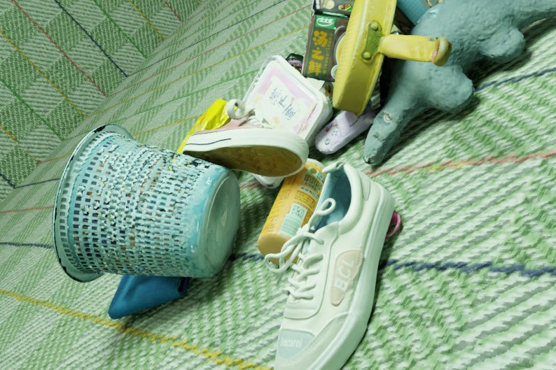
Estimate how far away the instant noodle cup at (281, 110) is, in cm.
98.6
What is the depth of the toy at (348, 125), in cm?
93.9
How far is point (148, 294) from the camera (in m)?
0.948
